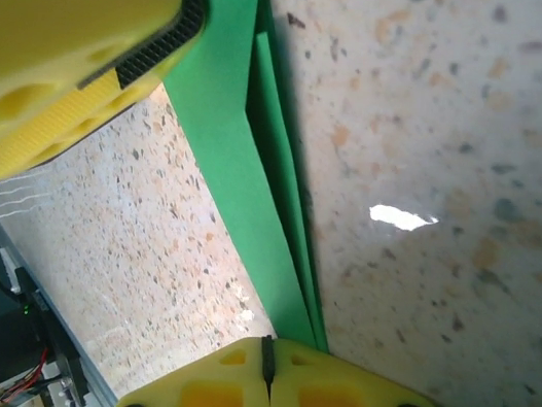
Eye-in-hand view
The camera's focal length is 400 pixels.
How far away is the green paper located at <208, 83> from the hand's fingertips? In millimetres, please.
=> roughly 63mm
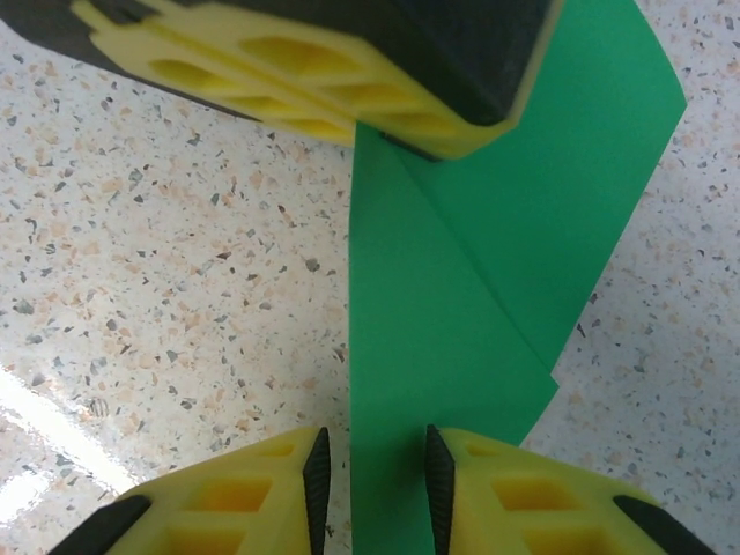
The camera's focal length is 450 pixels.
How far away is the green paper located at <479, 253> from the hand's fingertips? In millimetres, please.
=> roughly 54mm
